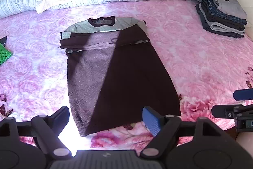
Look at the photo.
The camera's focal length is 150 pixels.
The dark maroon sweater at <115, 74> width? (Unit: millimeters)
About 388 mm
